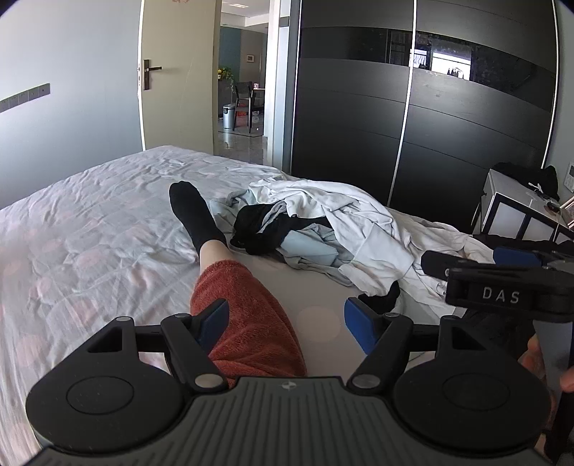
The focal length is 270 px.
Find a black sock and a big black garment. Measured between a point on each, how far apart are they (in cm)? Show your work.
Black sock: pixel (188, 204), depth ≈ 56.0 cm
Big black garment: pixel (250, 219), depth ≈ 58.9 cm
Offset across the image ≈ 14.0 cm
Depth offset = 58.9 - 56.0 = 2.9 cm
Total distance = sqrt(offset across the image^2 + depth offset^2) = sqrt(14.0^2 + 2.9^2) = 14.3 cm
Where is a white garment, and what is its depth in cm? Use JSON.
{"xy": [387, 241], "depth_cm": 53.1}
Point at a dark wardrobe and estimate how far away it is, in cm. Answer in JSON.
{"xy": [477, 86], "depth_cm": 103.8}
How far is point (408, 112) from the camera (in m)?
1.399
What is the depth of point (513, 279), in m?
0.103
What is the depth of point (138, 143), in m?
1.876
